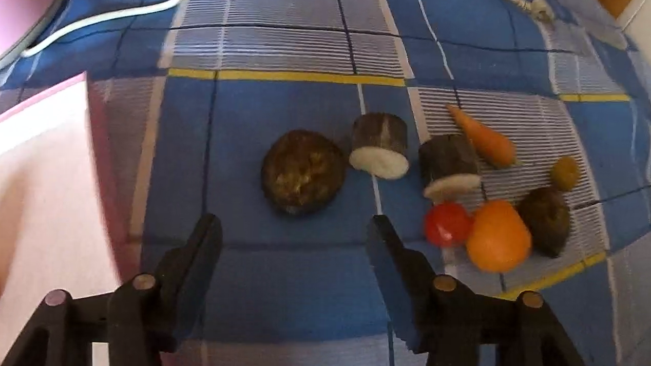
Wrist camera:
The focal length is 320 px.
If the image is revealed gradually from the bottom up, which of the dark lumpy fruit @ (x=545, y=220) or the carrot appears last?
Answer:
the carrot
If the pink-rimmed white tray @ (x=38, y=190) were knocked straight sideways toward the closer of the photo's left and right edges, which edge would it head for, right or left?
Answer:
left
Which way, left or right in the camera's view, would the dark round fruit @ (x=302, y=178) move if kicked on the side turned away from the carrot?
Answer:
right
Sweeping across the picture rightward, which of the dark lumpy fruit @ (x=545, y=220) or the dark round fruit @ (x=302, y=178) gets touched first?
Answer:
the dark round fruit
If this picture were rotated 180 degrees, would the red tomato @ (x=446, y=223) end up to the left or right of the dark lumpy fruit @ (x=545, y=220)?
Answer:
right
